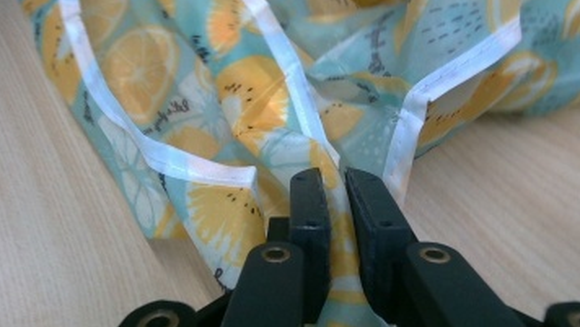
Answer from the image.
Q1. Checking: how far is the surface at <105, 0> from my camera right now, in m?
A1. about 0.184 m

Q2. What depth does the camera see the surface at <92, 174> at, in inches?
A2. about 6.2 in

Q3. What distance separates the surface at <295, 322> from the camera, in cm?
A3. about 5.2 cm

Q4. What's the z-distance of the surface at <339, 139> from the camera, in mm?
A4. about 141 mm

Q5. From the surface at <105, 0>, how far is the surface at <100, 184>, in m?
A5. about 0.097 m

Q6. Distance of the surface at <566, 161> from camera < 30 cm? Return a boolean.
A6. true

